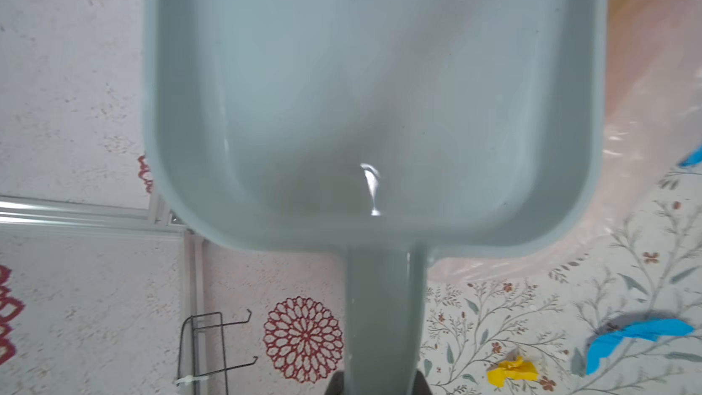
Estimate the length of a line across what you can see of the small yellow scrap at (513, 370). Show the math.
True span: about 7.3 cm
Edges: (487, 376), (534, 367)
Span in the image = sqrt((534 - 487)^2 + (376 - 367)^2) = 48 px
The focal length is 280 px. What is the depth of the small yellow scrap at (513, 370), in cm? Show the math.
Distance from the camera = focal length * true span / span in the image = 280 * 7.3 / 48 = 42.6 cm
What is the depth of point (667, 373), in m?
0.302
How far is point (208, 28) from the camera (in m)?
0.082
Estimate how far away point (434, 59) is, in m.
0.090
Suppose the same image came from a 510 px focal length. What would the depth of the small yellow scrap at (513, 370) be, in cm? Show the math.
Distance from the camera = focal length * true span / span in the image = 510 * 7.3 / 48 = 77.6 cm
